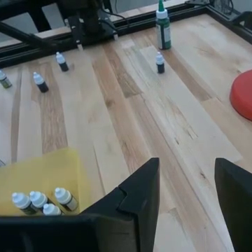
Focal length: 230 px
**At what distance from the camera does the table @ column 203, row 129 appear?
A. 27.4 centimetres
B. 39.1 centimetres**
B

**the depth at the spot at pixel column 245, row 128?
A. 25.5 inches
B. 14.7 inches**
B

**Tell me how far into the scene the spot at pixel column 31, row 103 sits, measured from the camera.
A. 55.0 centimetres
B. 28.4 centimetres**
A

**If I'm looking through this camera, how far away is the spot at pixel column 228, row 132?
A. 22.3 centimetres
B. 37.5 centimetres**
B

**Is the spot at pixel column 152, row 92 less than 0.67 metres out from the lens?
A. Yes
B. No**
A

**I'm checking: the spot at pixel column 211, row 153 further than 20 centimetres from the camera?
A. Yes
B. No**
A

